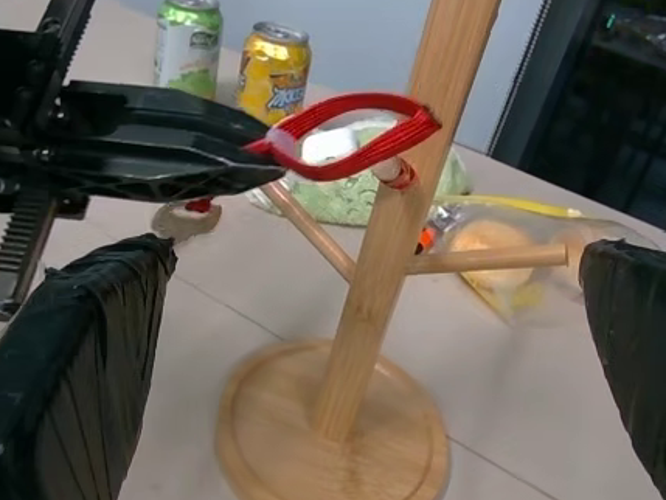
nearer to lens (the spot at 224,328 / the upright wooden tree stand near 446,67) = upright wooden tree stand near 446,67
true distance the upright wooden tree stand near 446,67 to the spot at 190,424 (centimetres) = 22.2
viewer distance to the spot at 190,424 (centimetres) = 32.0
depth at the spot at 232,410 (centimetres) = 32.0
measured depth of the spot at 216,42 (centimetres) = 56.5
